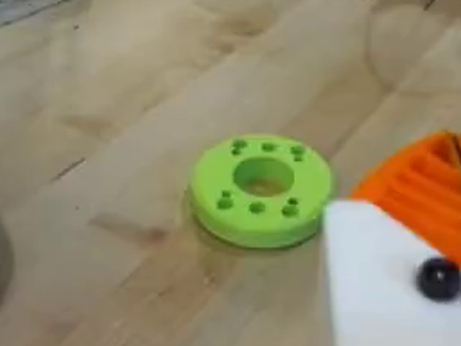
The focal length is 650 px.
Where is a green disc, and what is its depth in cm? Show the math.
Position in the image: (262, 176)
Edge pixels: (191, 191), (330, 191)
Span in the image = 330 - 191 = 139 px
Real span ≈ 8.4 cm
Distance = focal length * real span / span in the image = 650 * 8.4 / 139 = 39.3 cm
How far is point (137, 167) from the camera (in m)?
0.43
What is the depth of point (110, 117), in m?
0.47
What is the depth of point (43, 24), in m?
0.57
